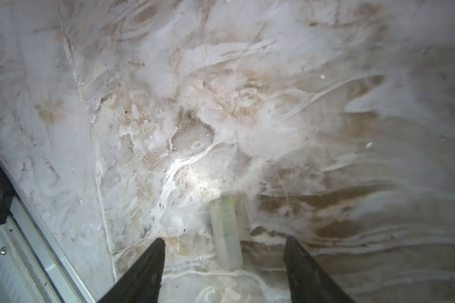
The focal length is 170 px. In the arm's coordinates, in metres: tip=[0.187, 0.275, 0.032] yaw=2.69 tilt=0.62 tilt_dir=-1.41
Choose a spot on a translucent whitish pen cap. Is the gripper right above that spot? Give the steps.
Translucent whitish pen cap: pixel (222, 210)
Going straight down, the gripper lands at: (236, 233)
Error right in the image ≈ -0.010 m
Error up in the image ≈ 0.013 m
Image right, in the arm's axes = (cos(yaw), sin(yaw)) = (cos(2.69), sin(2.69)) = (-0.900, 0.436)
Image up, in the arm's axes = (-sin(yaw), cos(yaw)) = (-0.436, -0.900)
Move = error right · image right + error up · image up = -0.010 · (-0.900, 0.436) + 0.013 · (-0.436, -0.900) = (0.003, -0.016) m
Goal = tip + move = (0.187, 0.275) + (0.003, -0.016) = (0.190, 0.259) m
Length of the move = √(0.003² + (-0.016)²) = 0.016 m
Lined up (within 0.02 m)? 0.016 < 0.02, so yes
